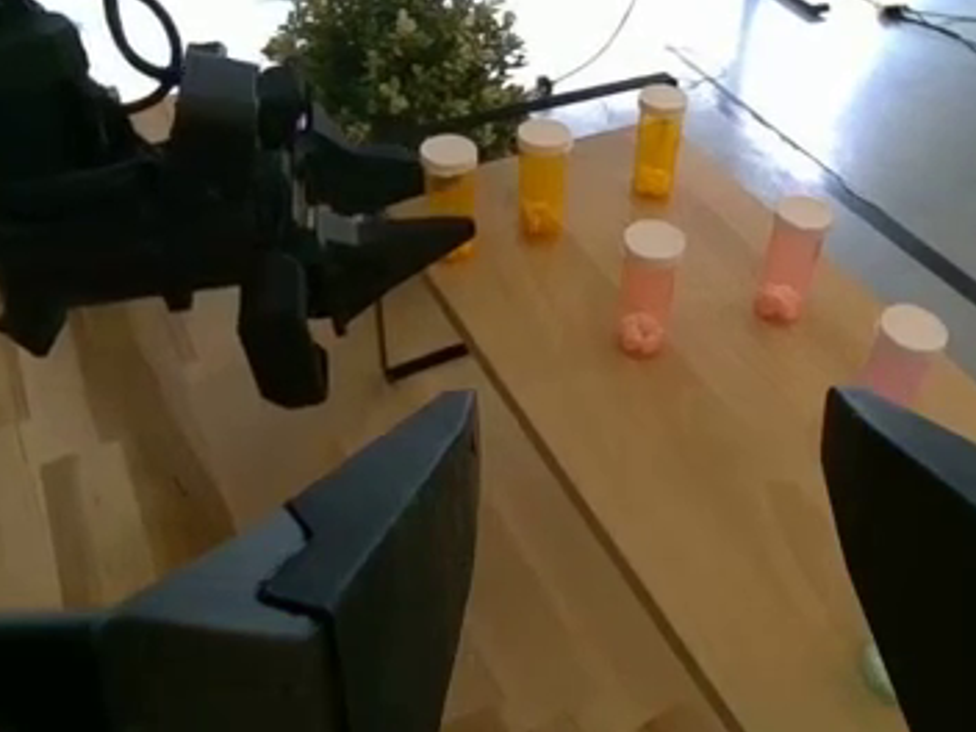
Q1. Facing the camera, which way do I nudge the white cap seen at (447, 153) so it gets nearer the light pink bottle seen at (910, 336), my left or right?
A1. left

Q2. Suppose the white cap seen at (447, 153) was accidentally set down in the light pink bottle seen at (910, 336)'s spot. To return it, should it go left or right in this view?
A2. left

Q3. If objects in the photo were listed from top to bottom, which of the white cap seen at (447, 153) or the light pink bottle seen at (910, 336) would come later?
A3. the light pink bottle

